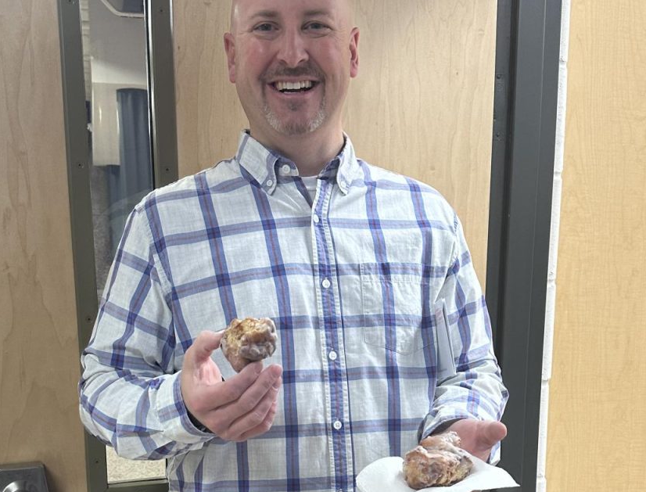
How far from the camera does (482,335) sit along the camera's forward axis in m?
1.14

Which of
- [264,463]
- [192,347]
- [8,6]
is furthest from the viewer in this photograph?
[8,6]

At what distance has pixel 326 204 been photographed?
43.0 inches

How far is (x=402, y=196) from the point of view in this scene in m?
1.16

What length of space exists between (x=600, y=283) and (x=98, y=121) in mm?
1305

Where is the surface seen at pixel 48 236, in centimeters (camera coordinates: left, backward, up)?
(55, -123, 2)

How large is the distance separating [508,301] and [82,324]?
101 cm

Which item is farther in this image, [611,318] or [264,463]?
[611,318]

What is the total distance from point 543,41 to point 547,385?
0.88 metres

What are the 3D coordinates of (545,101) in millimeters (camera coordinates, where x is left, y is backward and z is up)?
(-560, -1547, 362)

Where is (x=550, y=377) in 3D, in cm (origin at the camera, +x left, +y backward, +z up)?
(-61, -161, -35)

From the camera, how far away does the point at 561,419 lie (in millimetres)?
1617

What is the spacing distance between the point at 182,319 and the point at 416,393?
0.43 m

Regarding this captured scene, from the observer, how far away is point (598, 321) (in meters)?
1.62

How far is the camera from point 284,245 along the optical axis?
3.48ft

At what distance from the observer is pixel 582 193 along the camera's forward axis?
160 centimetres

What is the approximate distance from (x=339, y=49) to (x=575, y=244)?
894 millimetres

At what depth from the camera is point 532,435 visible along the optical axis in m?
1.58

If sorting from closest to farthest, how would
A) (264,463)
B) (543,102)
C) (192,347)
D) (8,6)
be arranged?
1. (192,347)
2. (264,463)
3. (8,6)
4. (543,102)

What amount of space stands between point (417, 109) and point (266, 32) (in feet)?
1.70

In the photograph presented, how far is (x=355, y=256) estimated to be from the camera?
1066mm

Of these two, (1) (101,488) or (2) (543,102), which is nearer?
(1) (101,488)

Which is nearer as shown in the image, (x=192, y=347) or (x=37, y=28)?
(x=192, y=347)
